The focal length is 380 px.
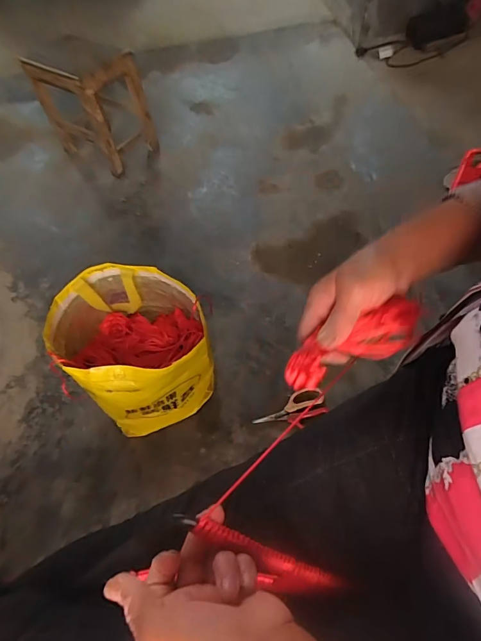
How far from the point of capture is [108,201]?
3.766 feet

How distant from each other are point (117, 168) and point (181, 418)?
0.834 meters

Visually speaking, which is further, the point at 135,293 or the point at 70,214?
the point at 70,214

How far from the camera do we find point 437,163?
117.6cm

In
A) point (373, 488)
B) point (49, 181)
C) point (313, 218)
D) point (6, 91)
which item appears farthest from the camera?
point (6, 91)

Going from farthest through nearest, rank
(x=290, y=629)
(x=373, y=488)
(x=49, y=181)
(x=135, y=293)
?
(x=49, y=181) → (x=135, y=293) → (x=373, y=488) → (x=290, y=629)

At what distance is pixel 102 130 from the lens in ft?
3.611

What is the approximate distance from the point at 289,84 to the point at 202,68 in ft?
1.224

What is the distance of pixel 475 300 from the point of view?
0.306m

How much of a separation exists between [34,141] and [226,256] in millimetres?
853

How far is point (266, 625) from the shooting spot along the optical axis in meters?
0.237

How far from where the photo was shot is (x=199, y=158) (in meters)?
1.304

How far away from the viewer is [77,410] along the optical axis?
79.5 cm

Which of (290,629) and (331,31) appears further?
(331,31)

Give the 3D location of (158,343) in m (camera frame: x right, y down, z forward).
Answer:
(-0.144, 0.040, 0.676)

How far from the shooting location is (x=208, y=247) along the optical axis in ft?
3.300

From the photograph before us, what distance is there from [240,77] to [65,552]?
4.848 feet

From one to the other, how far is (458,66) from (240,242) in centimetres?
85.3

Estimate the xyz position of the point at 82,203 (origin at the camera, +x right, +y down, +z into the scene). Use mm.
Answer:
(-467, -346, 1132)

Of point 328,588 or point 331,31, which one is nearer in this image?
point 328,588

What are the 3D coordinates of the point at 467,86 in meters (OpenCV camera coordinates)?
(0.674, -0.695, 1.139)

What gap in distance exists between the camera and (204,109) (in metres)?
1.333

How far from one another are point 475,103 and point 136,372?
50.10 inches
